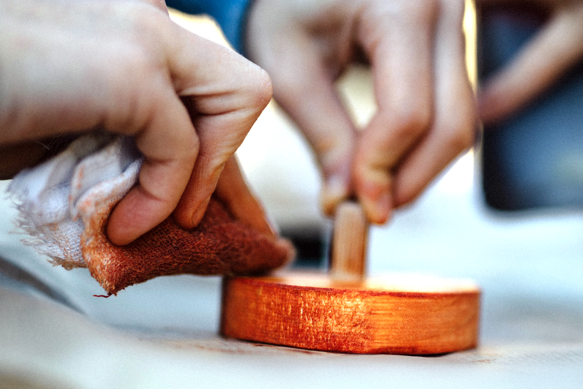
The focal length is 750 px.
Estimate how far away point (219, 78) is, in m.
0.157
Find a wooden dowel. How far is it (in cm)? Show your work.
Pixel: (349, 243)
Edge pixels: (346, 281), (351, 202)
Size in the image = √((351 - 346)² + (281 - 202)²) = 79 px
Physical size ≈ 2.6 cm
Distance from the camera = focal length · physical size / size in the image = 750 · 2.6 / 79 = 24.7 cm
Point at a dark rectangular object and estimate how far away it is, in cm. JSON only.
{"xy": [576, 126], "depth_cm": 37.1}
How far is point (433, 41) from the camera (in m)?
0.254
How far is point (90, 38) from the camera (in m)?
0.142
